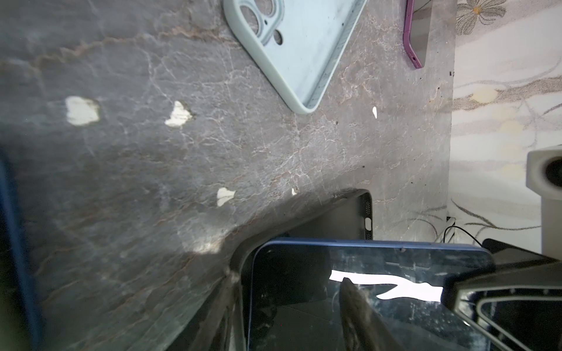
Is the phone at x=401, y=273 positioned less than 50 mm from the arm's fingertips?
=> No.
